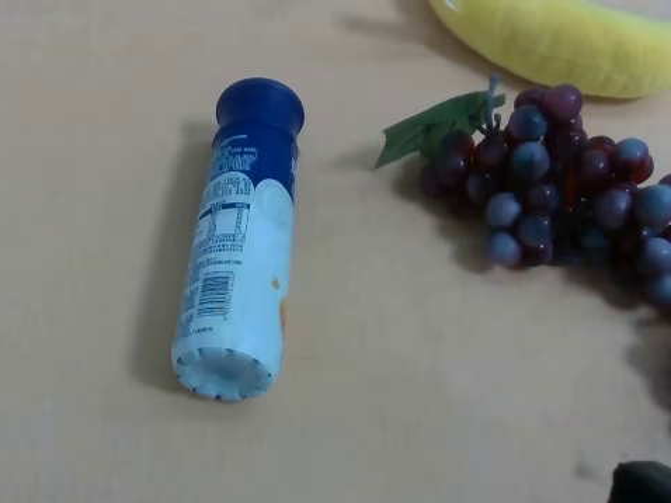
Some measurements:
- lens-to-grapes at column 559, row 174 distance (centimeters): 43
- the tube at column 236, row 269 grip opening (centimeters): 5
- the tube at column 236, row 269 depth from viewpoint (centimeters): 39
